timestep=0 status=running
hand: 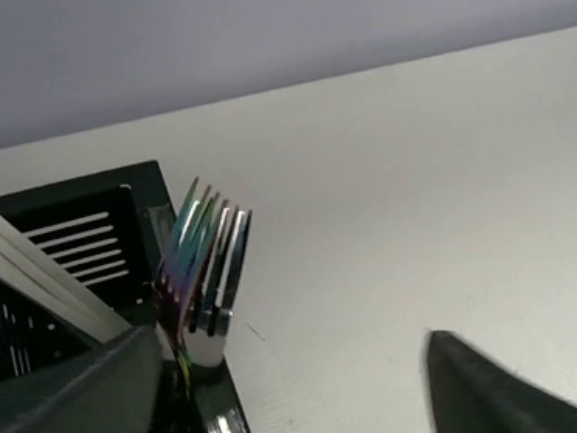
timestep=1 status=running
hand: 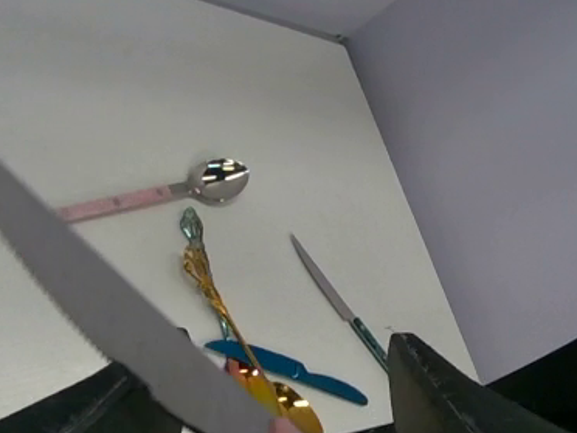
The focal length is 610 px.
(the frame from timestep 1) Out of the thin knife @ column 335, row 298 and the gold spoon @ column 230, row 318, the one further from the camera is the thin knife.
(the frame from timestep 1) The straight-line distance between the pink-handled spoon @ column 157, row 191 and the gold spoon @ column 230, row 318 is 12.5 centimetres.
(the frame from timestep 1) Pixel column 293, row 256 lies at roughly 63.5 centimetres from the camera.
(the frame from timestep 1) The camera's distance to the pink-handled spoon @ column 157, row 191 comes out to 52.7 centimetres.
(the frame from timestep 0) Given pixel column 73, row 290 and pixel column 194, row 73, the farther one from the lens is pixel column 194, row 73.
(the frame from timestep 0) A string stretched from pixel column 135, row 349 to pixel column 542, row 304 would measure 35.3 centimetres.
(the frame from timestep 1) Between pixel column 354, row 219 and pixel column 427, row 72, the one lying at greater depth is pixel column 427, row 72.
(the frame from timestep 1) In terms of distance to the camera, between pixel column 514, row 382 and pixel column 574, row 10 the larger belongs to pixel column 574, row 10.
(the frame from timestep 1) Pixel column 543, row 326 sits 82.2 centimetres from the camera.
